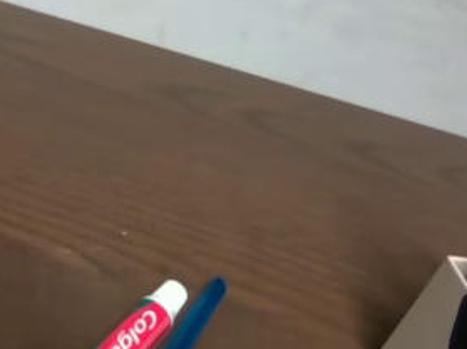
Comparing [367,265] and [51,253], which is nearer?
[51,253]

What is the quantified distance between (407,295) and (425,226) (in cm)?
9.9

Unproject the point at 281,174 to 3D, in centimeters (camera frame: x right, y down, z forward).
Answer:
(4.0, -0.1, 47.5)

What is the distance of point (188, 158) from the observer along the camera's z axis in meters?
0.450

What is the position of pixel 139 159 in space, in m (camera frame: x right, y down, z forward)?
(-0.075, -0.012, 0.426)

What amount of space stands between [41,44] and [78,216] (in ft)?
0.838

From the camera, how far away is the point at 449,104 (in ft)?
2.097

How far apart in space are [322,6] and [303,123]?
0.423 feet

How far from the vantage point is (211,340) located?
312 millimetres

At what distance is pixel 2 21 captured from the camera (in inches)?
21.47

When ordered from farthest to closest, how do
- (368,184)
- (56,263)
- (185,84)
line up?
(185,84), (368,184), (56,263)

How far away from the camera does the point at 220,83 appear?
0.583 m

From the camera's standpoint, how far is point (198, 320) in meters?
0.310

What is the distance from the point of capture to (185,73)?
1.889 ft

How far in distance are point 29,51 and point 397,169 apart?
14.89 inches

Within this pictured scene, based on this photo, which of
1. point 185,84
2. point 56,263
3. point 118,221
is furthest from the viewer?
point 185,84

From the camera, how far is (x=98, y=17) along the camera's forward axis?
59.2cm

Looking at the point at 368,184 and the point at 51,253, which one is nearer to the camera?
the point at 51,253

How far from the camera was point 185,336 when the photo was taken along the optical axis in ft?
0.979

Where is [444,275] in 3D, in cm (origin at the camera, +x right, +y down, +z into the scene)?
(10.4, 4.9, 28.6)

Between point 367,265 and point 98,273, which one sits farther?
point 367,265

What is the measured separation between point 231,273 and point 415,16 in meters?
0.374

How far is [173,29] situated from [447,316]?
0.431m
